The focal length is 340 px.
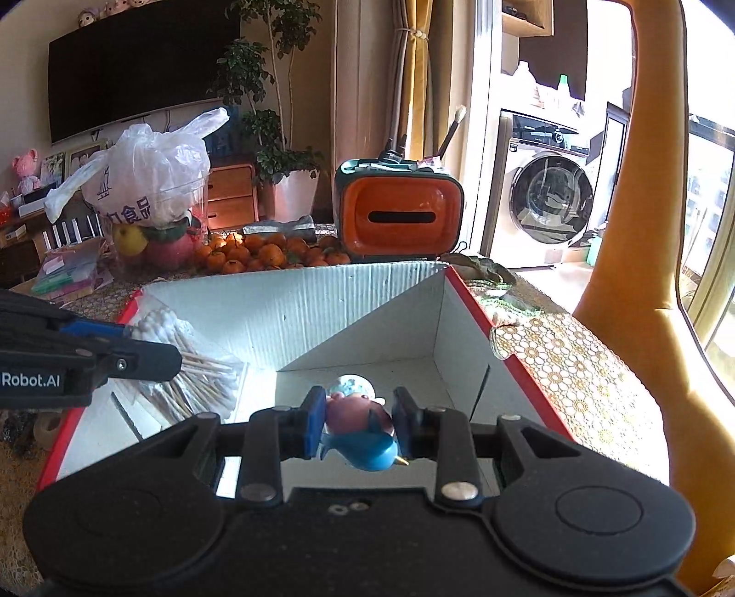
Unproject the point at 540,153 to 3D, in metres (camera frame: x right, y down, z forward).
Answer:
(0.868, -0.772, 1.356)

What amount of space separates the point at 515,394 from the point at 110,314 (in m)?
0.513

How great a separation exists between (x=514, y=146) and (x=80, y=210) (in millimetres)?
2348

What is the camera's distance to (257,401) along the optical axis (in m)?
0.295

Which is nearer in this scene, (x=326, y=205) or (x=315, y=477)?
(x=315, y=477)

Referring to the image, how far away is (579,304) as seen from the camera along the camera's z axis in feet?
1.869

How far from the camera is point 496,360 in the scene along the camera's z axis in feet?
0.692

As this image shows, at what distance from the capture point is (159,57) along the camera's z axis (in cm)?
115.9

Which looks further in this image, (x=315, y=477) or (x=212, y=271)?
(x=212, y=271)

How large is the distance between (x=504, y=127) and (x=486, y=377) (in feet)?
4.877

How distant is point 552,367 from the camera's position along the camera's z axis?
34.0 cm

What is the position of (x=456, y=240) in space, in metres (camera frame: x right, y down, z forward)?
(0.149, -0.114, 0.511)

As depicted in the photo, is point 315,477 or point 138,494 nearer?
point 138,494

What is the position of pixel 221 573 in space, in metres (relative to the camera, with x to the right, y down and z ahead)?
(-0.020, 0.037, 0.036)

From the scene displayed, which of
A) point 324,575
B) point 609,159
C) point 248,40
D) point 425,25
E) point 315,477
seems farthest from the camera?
point 609,159

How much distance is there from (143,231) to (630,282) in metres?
0.798

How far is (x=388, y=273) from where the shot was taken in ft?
0.946

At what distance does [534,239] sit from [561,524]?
6.217 feet

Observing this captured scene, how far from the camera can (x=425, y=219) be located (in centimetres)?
49.0

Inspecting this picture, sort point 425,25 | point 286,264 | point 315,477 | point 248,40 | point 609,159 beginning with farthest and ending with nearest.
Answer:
1. point 609,159
2. point 248,40
3. point 425,25
4. point 286,264
5. point 315,477

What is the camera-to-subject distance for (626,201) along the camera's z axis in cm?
42.0

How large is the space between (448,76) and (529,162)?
1.861 feet

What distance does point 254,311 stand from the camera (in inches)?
11.33
